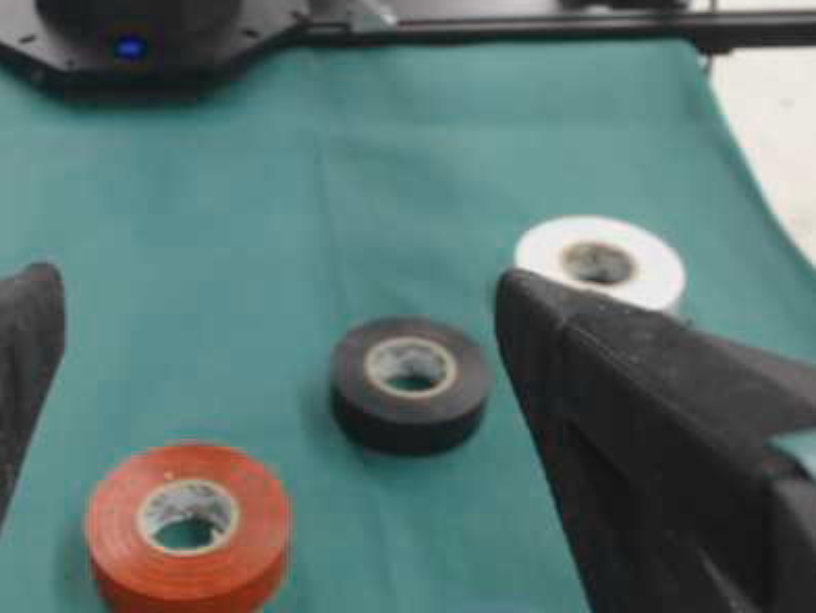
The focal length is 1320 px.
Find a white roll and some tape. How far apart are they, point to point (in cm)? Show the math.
White roll: at (617, 258), depth ≈ 62.2 cm
Tape: at (187, 526), depth ≈ 50.2 cm
Gap across the image ≈ 21.8 cm
Depth gap = 62.2 − 50.2 = 12.0 cm
Distance = √(gap across the image² + depth gap²) = √(21.8² + 12.0²) = 24.9 cm
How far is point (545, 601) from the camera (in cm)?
47.7
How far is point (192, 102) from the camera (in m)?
0.753
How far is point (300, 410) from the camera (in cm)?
55.5
